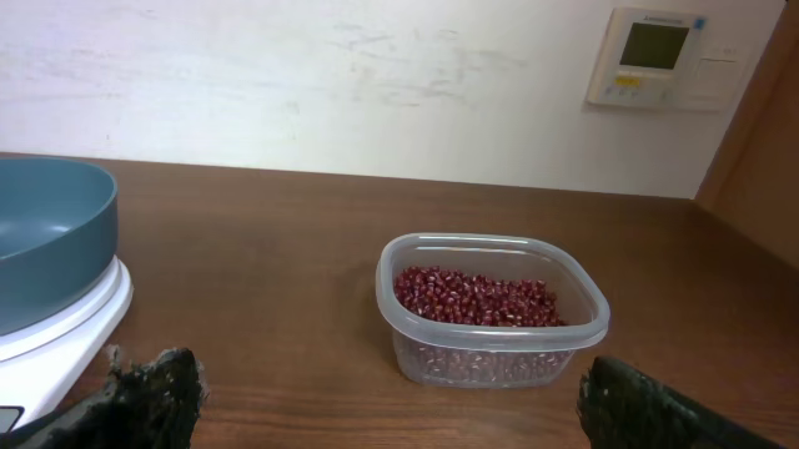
Which direction, right or left, would a robot push the white scale at (48, 351) to get it to the bowl at (462, 356)?
Right
Do you think the bowl at (462, 356) is narrow enough for the gripper fingers if they open to 7 centimeters? (yes/no)
No
